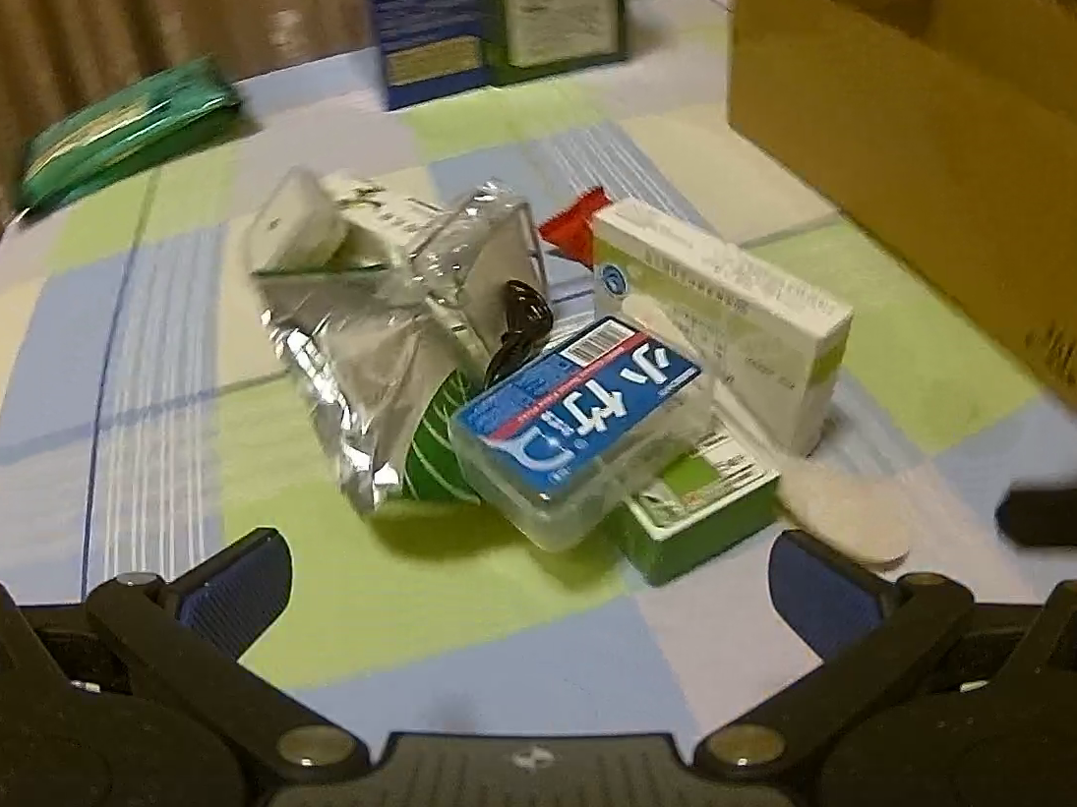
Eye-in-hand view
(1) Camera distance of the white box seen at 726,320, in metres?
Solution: 0.271 metres
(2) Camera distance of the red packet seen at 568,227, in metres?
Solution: 0.386 metres
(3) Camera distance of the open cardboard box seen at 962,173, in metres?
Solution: 0.307 metres
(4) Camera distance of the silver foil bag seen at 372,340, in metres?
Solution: 0.302 metres
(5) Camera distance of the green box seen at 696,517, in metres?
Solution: 0.236 metres
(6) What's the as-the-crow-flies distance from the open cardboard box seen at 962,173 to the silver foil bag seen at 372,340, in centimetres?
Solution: 28.9 centimetres
